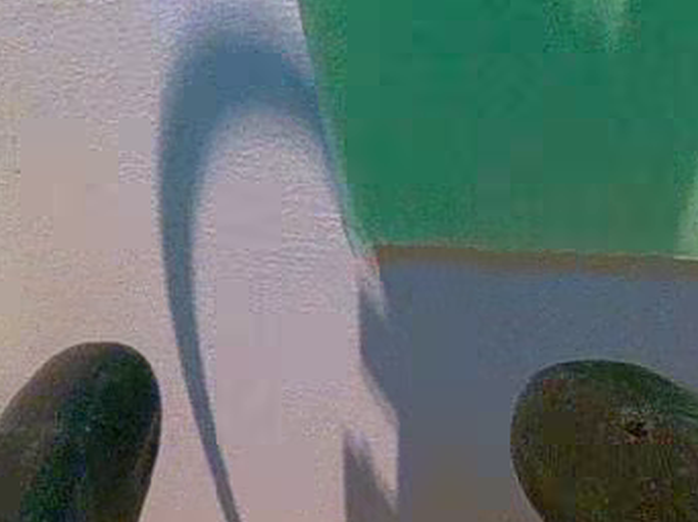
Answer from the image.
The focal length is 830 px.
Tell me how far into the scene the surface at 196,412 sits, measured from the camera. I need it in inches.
about 12.5 inches
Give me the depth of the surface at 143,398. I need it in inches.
about 3.8 inches
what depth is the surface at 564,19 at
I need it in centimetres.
about 17.2 centimetres
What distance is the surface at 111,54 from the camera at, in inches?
about 9.2 inches
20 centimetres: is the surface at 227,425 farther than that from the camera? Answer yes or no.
yes
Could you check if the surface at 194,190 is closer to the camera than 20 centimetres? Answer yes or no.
no
